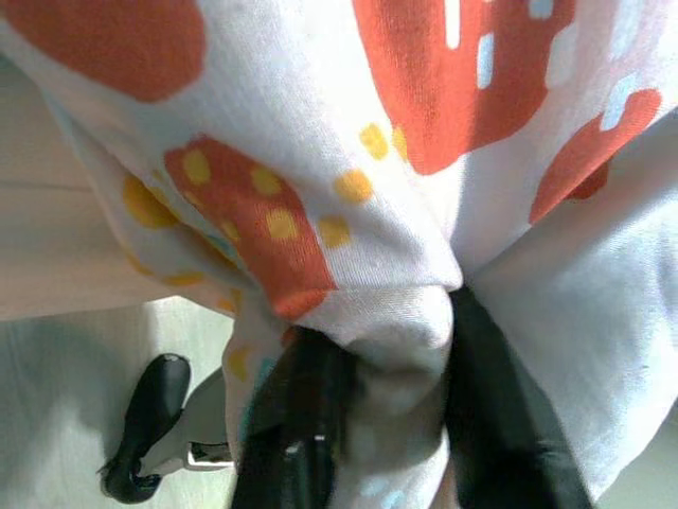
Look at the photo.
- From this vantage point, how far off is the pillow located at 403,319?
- 67 mm
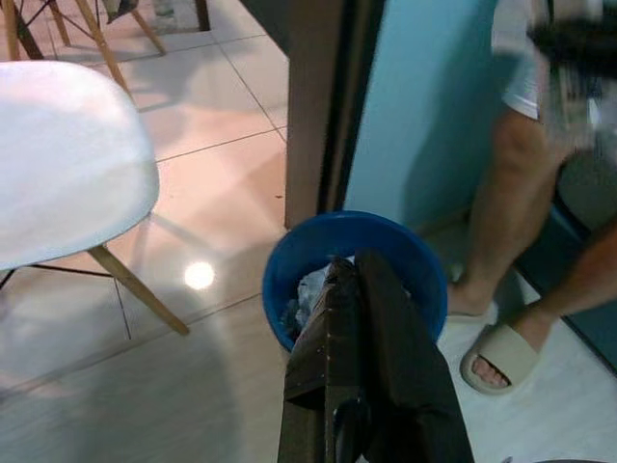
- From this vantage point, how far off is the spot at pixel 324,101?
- 602 mm
